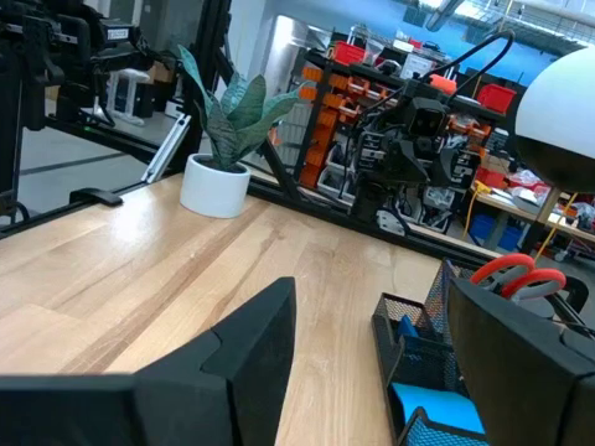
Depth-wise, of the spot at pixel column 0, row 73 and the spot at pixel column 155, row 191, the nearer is the spot at pixel column 0, row 73.
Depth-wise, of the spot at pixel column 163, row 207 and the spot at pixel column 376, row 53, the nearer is the spot at pixel column 163, row 207.
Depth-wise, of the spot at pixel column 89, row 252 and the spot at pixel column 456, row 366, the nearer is the spot at pixel column 456, row 366.
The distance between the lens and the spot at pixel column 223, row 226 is 604 mm.
